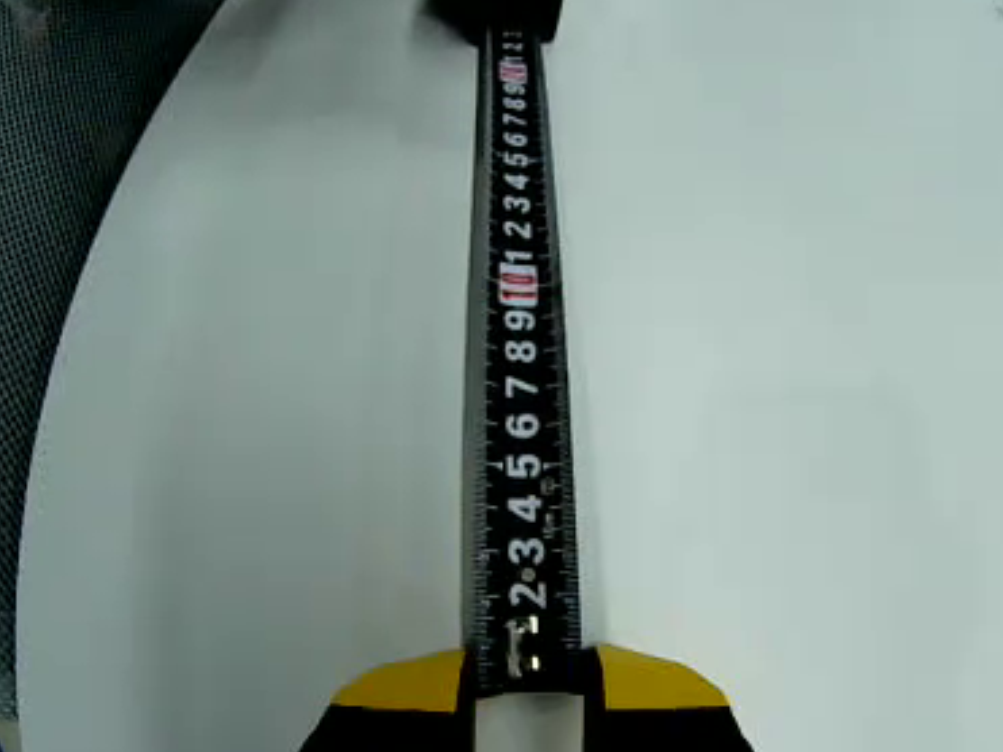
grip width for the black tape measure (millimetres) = 21
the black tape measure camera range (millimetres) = 109
